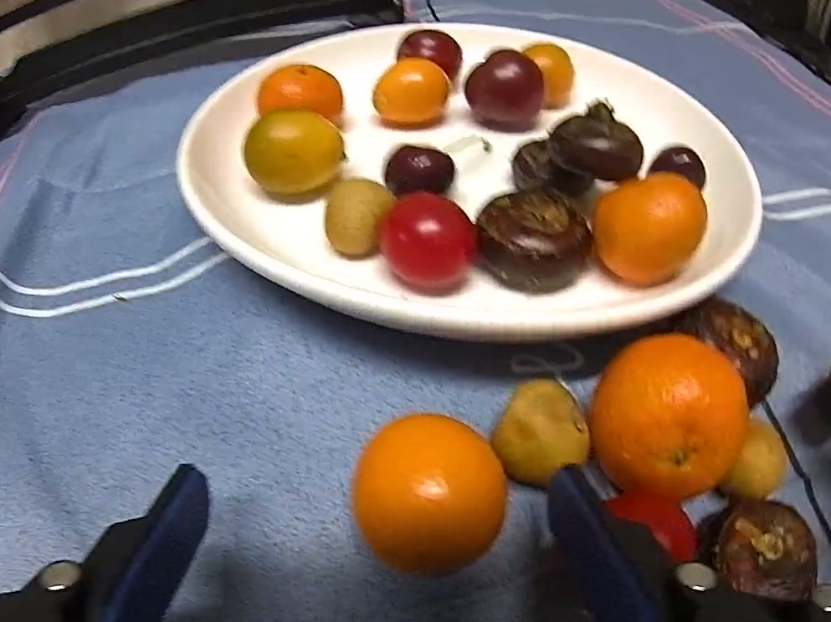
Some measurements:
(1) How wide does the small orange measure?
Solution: 3.5 cm
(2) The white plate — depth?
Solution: 13.7 cm
